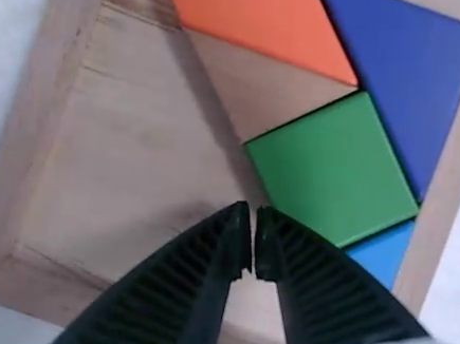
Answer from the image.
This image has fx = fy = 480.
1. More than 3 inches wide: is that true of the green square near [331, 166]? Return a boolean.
false
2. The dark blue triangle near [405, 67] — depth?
The camera is 4.9 inches from the dark blue triangle near [405, 67].
